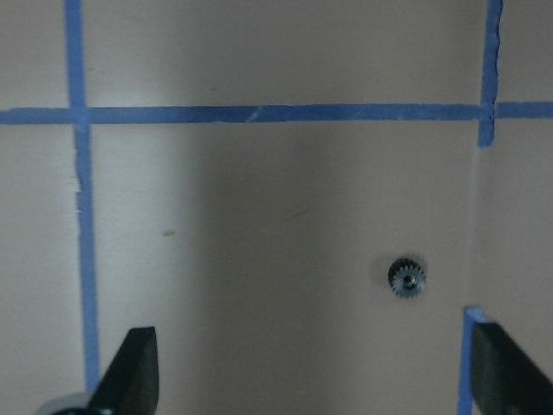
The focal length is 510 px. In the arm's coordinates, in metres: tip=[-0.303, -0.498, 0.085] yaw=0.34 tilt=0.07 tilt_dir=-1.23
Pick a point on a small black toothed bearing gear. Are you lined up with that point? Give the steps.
Small black toothed bearing gear: at (406, 273)
Going straight down, the gripper lands at: (294, 222)
Offset right in the image ≈ 0.060 m
Offset up in the image ≈ -0.030 m
Image right, in the arm's axes = (cos(yaw), sin(yaw)) = (cos(0.34), sin(0.34)) = (0.943, 0.333)
Image up, in the arm's axes = (-sin(yaw), cos(yaw)) = (-0.333, 0.943)
Move = offset right × image right + offset up × image up = 0.060 × (0.943, 0.333) + (-0.030) × (-0.333, 0.943) = (0.067, -0.008) m
New position = tip + move = (-0.303, -0.498) + (0.067, -0.008) = (-0.236, -0.506) m
Length of the move = √(0.067² + (-0.008)²) = 0.067 m
Lined up (within 0.02 m)? 0.067 ≥ 0.02, so no
